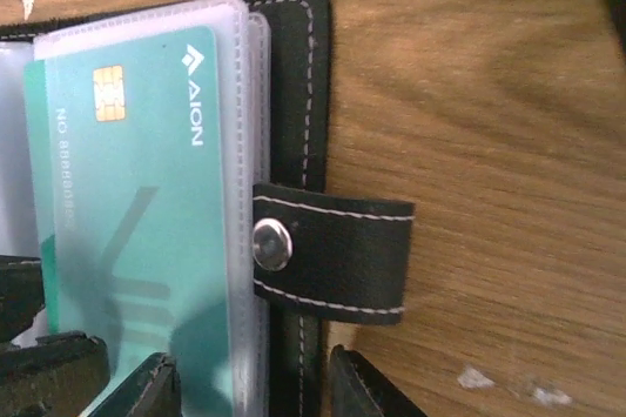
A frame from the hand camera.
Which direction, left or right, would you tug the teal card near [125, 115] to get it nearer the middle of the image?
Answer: Right
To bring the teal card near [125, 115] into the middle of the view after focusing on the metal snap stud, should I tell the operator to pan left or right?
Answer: Left
